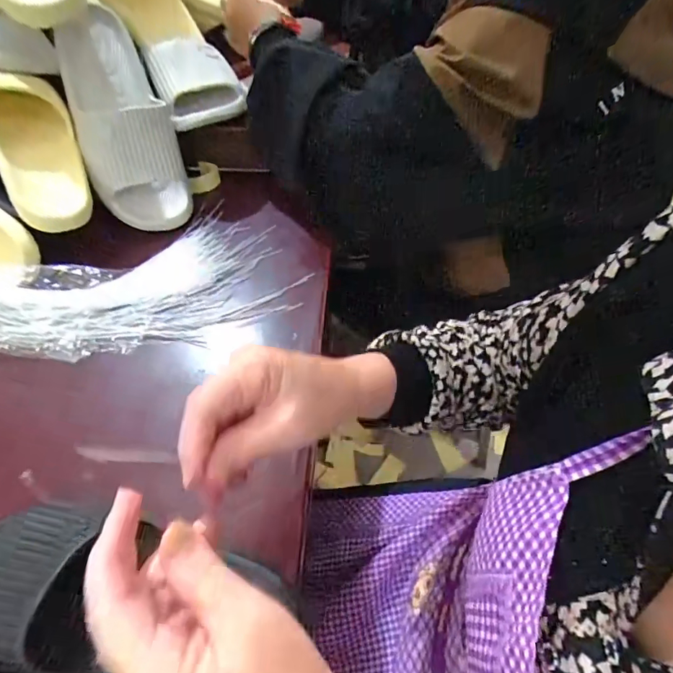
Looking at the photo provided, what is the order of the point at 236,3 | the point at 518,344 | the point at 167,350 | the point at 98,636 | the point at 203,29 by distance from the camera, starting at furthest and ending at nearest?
the point at 203,29, the point at 236,3, the point at 167,350, the point at 518,344, the point at 98,636

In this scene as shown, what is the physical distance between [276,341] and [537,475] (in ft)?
1.087

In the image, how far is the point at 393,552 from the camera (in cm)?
54.4

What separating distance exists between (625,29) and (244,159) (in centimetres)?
48.1

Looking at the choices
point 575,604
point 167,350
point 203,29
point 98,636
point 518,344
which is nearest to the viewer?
point 98,636

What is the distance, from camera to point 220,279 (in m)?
0.553

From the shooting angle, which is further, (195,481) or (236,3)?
(236,3)

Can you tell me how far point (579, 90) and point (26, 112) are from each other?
0.623m

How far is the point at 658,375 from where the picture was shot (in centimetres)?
21.9

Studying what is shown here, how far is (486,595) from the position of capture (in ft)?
0.925

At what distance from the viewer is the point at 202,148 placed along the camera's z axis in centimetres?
66.9

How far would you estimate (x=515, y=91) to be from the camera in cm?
48.6

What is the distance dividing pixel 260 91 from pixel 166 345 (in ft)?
1.204

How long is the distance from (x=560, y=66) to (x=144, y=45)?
1.711 ft

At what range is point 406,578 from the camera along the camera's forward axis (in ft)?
1.723

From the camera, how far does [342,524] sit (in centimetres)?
60.0

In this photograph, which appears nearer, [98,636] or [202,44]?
[98,636]

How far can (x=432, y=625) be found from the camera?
1.430 ft

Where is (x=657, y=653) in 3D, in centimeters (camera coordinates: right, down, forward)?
(13.0, 12.9, 19.4)

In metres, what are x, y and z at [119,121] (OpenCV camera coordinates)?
(-0.257, -0.254, 0.538)

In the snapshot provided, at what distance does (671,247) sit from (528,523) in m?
0.168

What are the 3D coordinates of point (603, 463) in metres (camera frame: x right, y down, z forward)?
(0.133, 0.063, 0.237)

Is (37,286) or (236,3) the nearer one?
(37,286)
